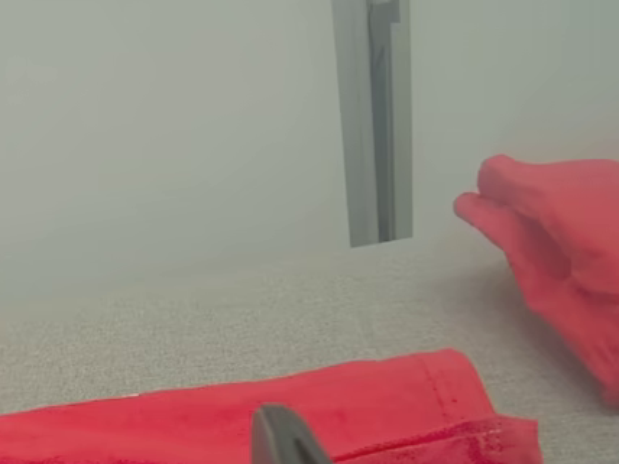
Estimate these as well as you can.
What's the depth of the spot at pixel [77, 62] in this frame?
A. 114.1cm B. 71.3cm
B
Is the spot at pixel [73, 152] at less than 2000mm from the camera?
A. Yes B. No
A
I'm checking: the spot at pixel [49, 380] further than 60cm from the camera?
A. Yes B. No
B
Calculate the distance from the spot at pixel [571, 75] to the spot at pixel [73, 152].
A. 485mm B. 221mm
A
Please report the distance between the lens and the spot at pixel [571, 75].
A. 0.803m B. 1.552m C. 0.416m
A
